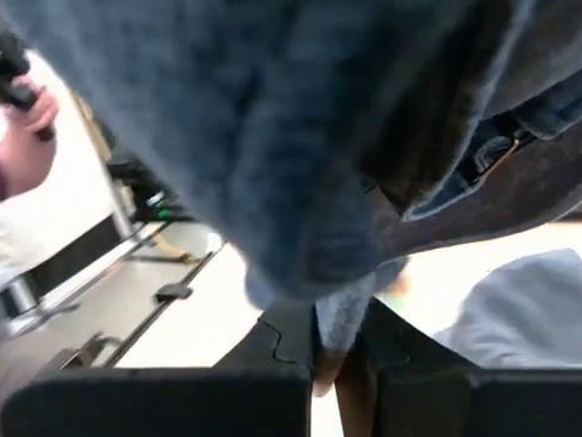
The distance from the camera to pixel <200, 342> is 48 cm.
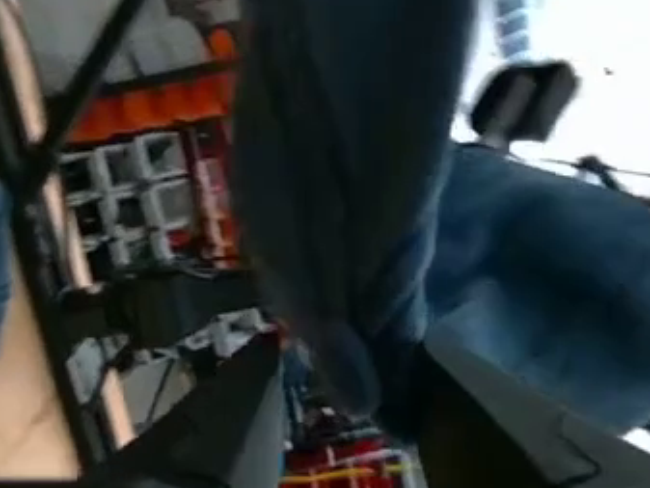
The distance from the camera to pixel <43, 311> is 61 cm.
